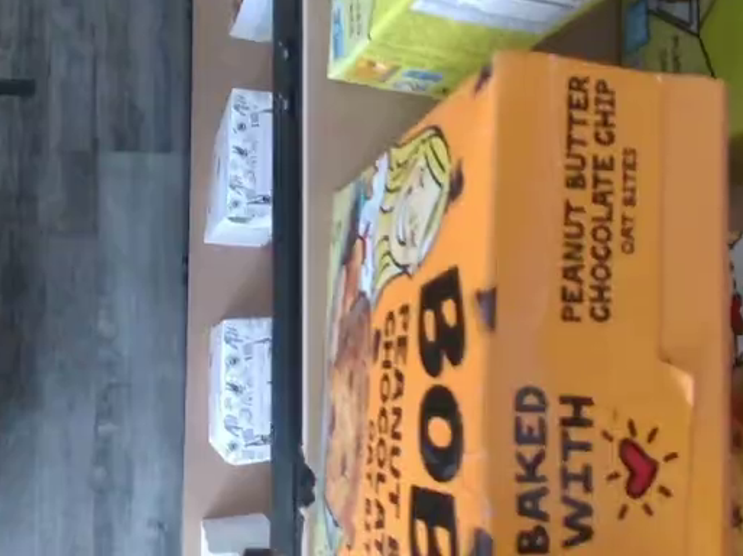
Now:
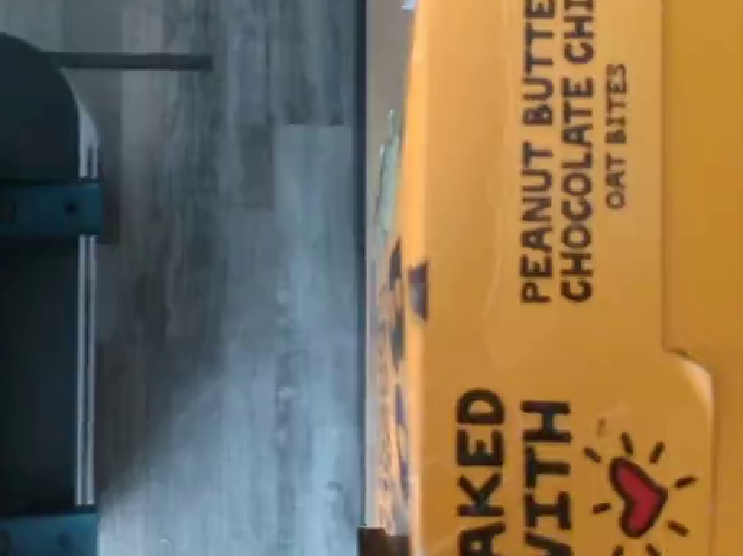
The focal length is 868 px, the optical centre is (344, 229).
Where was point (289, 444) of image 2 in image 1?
[109, 481]
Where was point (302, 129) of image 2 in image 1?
[130, 155]
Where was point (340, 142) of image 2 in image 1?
[169, 169]
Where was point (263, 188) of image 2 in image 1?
[87, 215]
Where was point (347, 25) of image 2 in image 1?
[179, 52]
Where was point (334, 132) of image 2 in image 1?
[163, 159]
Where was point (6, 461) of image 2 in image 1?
out of view
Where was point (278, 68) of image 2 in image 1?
[105, 94]
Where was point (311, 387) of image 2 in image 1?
[133, 421]
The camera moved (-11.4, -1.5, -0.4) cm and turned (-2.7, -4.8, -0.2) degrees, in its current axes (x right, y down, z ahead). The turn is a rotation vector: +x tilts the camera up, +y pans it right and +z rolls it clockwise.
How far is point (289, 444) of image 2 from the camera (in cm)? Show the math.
In image 1: (109, 481)
Lens distortion: small
Corrected for the turn = (109, 481) rotated by (2.7, 4.8, 0.2) degrees = (187, 432)
Parallax in x = 187 - 289 = -102 px
Pixels from centre = 187 - 344 = -157 px
Depth = (focal length × move right - pixels from centre × move ahead) / parallax = (868 × (-11.4) - (-157) × (-0.4)) / (-102) = (-9895.2 - 62.8) / (-102) = -9958 / (-102) = 97.6 cm
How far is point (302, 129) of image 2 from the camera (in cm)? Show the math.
In image 1: (130, 155)
Lens distortion: small
Corrected for the turn = (130, 155) rotated by (2.7, 4.8, 0.2) degrees = (205, 115)
Parallax in x = 205 - 302 = -97 px
Pixels from centre = 205 - 344 = -139 px
Depth = (focal length × move right - pixels from centre × move ahead) / parallax = (868 × (-11.4) - (-139) × (-0.4)) / (-97) = (-9895.2 - 55.6) / (-97) = -9950.8 / (-97) = 102.6 cm
